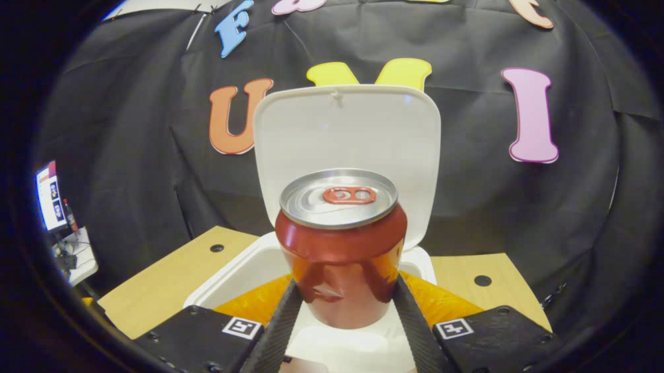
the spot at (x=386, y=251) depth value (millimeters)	85
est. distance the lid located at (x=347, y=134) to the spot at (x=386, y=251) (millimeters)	147
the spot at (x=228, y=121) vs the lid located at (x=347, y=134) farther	spot at (x=228, y=121)
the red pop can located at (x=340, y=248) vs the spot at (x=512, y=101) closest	red pop can located at (x=340, y=248)
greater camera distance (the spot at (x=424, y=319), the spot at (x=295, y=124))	spot at (x=295, y=124)
